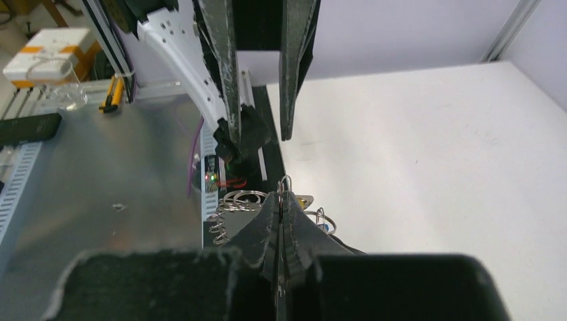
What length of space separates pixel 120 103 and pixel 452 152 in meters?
0.763

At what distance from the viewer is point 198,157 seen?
596 mm

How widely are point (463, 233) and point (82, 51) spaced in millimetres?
1337

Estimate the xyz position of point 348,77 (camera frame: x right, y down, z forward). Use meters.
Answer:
(0.169, -0.226, 0.761)

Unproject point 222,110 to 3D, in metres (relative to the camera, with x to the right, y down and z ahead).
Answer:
(-0.098, -0.085, 0.465)

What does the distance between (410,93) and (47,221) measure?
0.819 m

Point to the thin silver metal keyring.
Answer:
(285, 182)

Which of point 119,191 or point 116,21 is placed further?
point 119,191

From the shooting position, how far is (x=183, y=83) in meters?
0.454

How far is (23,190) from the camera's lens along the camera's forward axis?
54.8 centimetres

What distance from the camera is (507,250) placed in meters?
0.485

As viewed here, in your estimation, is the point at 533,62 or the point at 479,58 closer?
the point at 533,62

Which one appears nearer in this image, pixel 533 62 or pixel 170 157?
pixel 170 157

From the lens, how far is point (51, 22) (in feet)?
7.223

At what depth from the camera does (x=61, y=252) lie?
479 mm

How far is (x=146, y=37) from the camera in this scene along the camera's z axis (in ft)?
1.412

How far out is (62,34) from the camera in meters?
1.111

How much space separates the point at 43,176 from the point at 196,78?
39.6 cm
